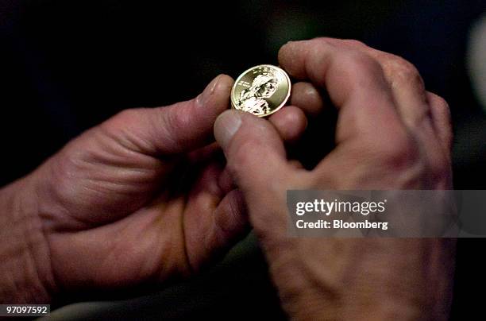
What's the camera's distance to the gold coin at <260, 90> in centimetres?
Depth: 29.8 centimeters.
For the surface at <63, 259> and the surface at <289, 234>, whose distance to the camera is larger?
The surface at <63, 259> is further.
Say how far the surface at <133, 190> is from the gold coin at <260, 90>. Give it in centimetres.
Around 7.7 centimeters, point to point.
